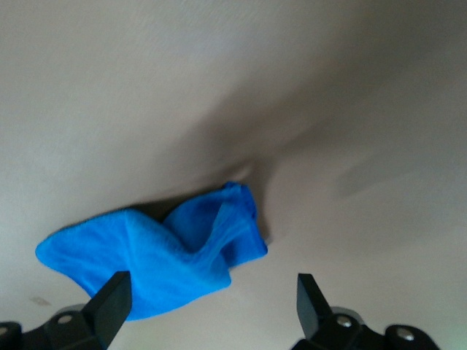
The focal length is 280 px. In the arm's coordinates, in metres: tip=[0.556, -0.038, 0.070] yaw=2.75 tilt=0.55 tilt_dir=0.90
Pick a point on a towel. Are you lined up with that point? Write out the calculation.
Towel: at (179, 259)
Going straight down, the gripper lands at: (232, 211)
Offset right in the picture: about -0.045 m
Offset up in the picture: about -0.054 m
Picture right, in the arm's axes = (cos(yaw), sin(yaw)) = (cos(2.75), sin(2.75)) = (-0.924, 0.382)
Picture up, in the arm's axes = (-sin(yaw), cos(yaw)) = (-0.382, -0.924)
Move = offset right * picture right + offset up * picture up = -0.045 * (-0.924, 0.382) + (-0.054) * (-0.382, -0.924) = (0.062, 0.033) m
New position = tip + move = (0.556, -0.038) + (0.062, 0.033) = (0.618, -0.005) m
Distance to move = sqrt(0.062^2 + 0.033^2) = 0.070 m
Lined up (within 0.02 m)? 0.070 >= 0.02, so no
